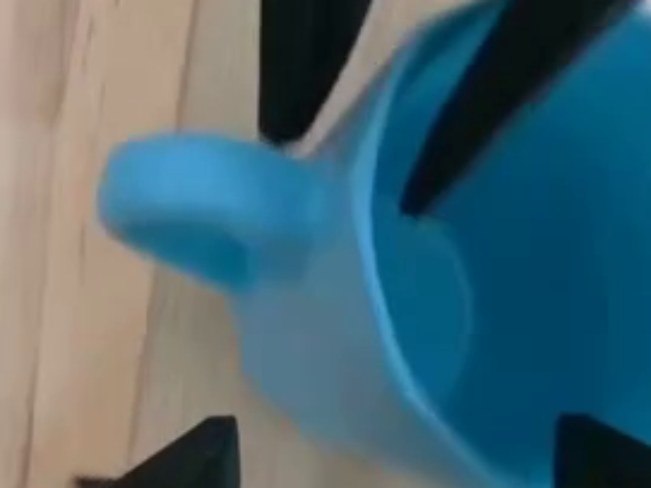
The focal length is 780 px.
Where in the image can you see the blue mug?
(534, 284)

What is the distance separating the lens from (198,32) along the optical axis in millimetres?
369

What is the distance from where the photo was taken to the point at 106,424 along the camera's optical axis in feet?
1.044

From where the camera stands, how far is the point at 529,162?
160mm

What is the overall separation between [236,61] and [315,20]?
261 mm

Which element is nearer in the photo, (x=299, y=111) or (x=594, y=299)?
(x=299, y=111)

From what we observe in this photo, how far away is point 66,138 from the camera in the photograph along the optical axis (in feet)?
1.104

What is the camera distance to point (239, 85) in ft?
1.219

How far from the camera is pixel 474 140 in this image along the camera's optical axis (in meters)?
0.116

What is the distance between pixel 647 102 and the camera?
0.143 metres

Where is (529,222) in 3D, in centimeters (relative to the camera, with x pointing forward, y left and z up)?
(16.6, -4.3, 0.4)

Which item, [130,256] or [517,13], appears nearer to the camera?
[517,13]

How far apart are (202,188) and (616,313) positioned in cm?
8.8

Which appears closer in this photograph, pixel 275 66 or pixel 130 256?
pixel 275 66

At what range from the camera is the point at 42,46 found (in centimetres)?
34.0

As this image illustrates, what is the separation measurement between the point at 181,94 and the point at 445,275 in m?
0.214

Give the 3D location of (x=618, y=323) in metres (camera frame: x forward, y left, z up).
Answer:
(0.157, -0.059, -0.016)

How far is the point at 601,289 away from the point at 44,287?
23.6 centimetres
